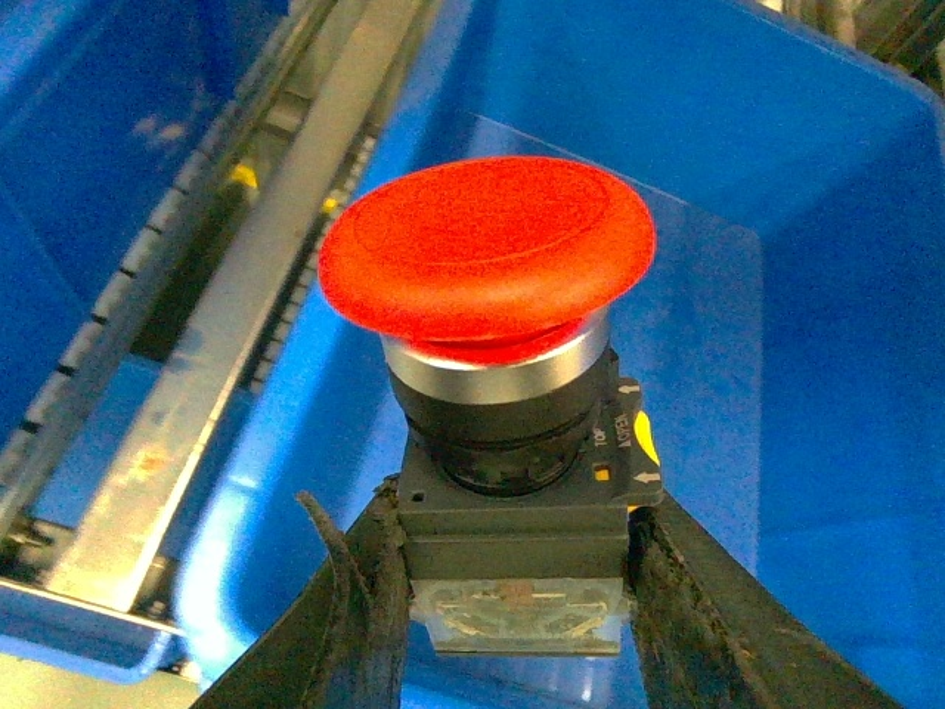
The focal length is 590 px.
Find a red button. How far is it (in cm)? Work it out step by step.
Location: (470, 259)
Edge pixels: (319, 259), (651, 259)
Size in pixels = 651 - 319 = 332 px
Real size ≈ 3.9 cm
Distance from the camera = focal length × real size / size in pixels = 590 × 3.9 / 332 = 6.9 cm
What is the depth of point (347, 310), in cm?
6.6
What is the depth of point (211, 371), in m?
0.328
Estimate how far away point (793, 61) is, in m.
0.393
